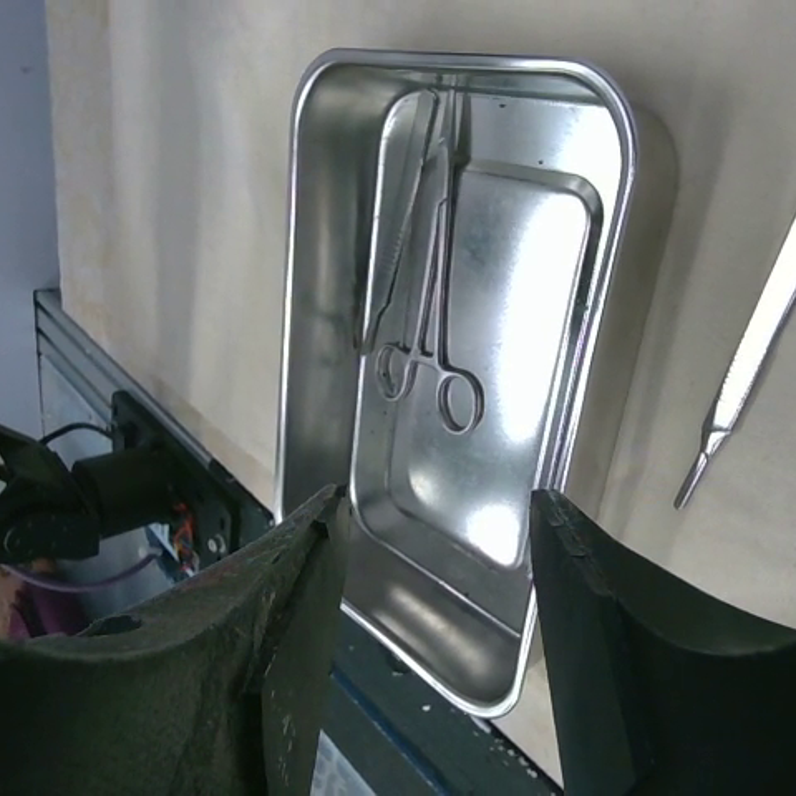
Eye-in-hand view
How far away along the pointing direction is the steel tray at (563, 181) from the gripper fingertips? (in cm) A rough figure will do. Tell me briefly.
13 cm along the approach axis.
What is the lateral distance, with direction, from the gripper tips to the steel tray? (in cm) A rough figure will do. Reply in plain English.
4 cm to the right to line up with the steel tray.
